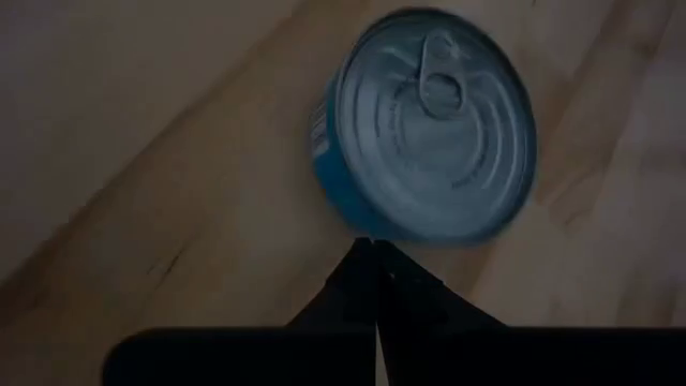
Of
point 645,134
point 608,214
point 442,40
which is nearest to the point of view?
point 442,40

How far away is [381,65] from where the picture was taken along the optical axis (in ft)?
0.371

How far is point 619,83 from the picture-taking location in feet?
0.702

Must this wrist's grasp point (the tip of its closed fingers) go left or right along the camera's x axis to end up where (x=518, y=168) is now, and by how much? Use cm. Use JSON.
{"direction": "right", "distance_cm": 5.2}

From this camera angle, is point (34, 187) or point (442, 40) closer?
point (34, 187)

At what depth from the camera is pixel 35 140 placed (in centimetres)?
10.2

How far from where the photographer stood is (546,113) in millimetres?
185

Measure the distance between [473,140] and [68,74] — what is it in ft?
0.434

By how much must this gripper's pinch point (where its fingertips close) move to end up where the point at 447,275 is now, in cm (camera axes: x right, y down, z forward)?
(3.4, 1.5, 4.1)

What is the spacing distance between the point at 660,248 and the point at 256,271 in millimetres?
242

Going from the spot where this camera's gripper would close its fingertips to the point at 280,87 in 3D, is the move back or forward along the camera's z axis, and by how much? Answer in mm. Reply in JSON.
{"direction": "forward", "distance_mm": 22}

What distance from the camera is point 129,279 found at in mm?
107

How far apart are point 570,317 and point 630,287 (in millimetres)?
53

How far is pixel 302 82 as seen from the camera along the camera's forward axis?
0.135 meters

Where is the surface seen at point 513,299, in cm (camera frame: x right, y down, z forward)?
(8.0, 4.9, 16.3)

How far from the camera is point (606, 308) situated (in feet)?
0.612

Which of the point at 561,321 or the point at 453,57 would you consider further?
the point at 561,321

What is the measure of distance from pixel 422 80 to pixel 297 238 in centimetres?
7.1

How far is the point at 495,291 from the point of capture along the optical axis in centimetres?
16.0

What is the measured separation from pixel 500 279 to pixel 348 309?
12.3 cm

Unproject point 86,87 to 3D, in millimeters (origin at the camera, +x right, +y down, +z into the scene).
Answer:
(-82, -34, 108)

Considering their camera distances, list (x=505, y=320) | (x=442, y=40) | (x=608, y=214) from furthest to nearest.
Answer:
(x=608, y=214)
(x=505, y=320)
(x=442, y=40)

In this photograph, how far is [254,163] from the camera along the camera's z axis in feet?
0.410

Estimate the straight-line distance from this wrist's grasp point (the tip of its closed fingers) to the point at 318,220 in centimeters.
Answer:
3.2

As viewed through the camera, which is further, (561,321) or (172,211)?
(561,321)

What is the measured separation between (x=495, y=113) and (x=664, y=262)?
18.0 cm

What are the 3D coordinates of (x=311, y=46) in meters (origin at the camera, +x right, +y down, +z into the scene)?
(-0.014, -0.060, 0.138)
